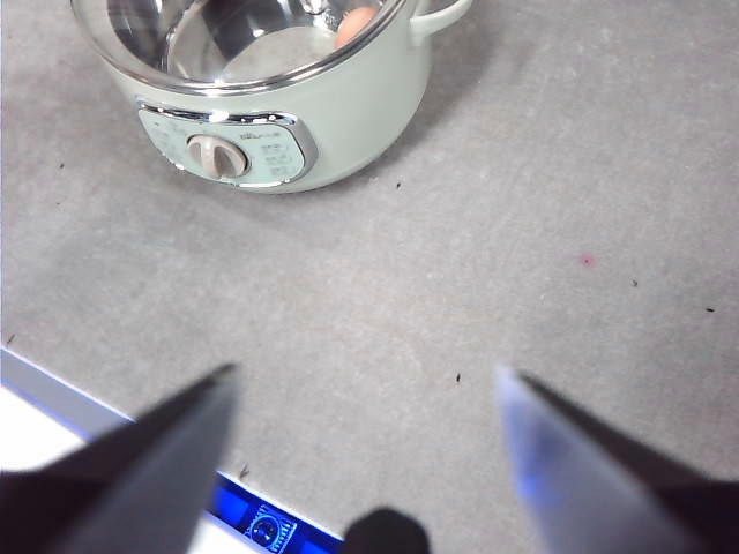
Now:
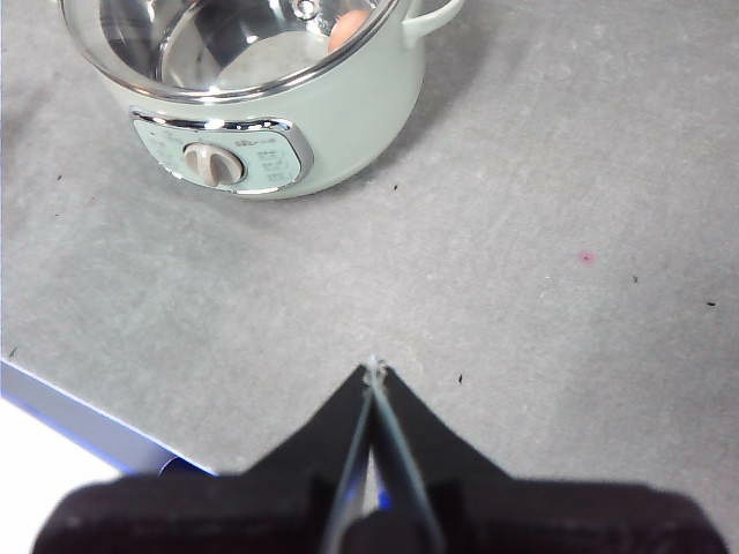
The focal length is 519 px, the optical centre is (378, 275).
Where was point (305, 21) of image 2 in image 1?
[313, 16]
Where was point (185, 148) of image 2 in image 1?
[189, 139]
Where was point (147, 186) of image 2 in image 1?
[149, 177]
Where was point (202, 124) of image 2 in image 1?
[207, 115]
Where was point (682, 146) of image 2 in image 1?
[686, 151]
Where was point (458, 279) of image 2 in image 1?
[459, 279]
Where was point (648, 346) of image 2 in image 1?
[646, 350]
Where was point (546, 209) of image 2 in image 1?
[548, 211]
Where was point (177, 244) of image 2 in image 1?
[178, 235]
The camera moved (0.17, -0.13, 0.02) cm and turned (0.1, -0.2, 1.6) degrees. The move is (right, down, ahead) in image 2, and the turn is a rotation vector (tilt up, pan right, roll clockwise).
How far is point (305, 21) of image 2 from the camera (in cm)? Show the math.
Match in image 1: (313, 16)
Lens distortion: small
Corrected for the turn = (313, 16) rotated by (-0.1, 0.2, -1.6) degrees = (308, 19)
Disparity in x = 308 − 305 = 3 px, too small to triangulate
Estimated depth ≈ 47.0 cm
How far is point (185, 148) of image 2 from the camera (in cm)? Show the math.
Match in image 1: (189, 139)
Lens distortion: small
Corrected for the turn = (189, 139) rotated by (-0.1, 0.2, -1.6) degrees = (187, 145)
Disparity in y = 145 − 148 = -3 px, too small to triangulate
Estimated depth ≈ 34.6 cm
